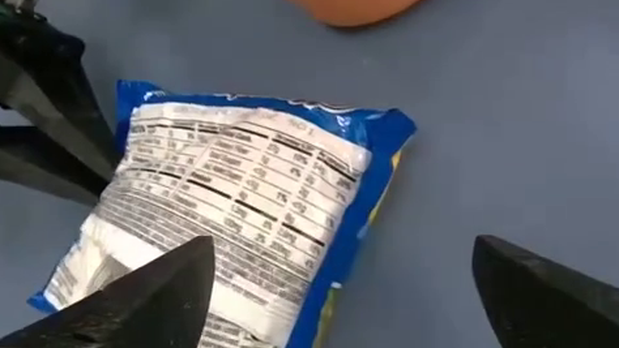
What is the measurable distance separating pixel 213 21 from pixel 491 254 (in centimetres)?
16.8

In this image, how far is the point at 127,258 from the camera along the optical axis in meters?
0.139

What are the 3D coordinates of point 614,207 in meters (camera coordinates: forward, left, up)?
(0.113, -0.083, -0.009)

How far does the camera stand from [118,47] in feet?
0.774

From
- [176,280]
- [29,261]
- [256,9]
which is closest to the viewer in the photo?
[176,280]

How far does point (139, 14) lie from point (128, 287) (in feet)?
0.662

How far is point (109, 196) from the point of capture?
0.514ft

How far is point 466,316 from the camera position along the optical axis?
0.122 m

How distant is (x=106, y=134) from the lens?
0.193 meters

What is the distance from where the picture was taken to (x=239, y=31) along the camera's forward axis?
0.642ft

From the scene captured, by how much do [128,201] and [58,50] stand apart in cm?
9.4

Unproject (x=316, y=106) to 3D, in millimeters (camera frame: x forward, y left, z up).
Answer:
(138, -2, 22)

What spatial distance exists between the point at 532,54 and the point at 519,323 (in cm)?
8.8

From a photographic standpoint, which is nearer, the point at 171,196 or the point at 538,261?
the point at 538,261

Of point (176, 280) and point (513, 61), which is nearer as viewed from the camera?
point (176, 280)

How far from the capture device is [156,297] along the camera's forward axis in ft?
0.244

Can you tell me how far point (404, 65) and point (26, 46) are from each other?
0.154 metres

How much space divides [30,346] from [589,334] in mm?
84

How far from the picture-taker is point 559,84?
5.02 inches

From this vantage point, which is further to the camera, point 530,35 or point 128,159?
point 128,159

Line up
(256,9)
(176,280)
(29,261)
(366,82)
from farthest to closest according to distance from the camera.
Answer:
1. (29,261)
2. (256,9)
3. (366,82)
4. (176,280)

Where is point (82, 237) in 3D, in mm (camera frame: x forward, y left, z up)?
(158, 85, -24)

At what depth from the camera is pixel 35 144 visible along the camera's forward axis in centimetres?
19.6
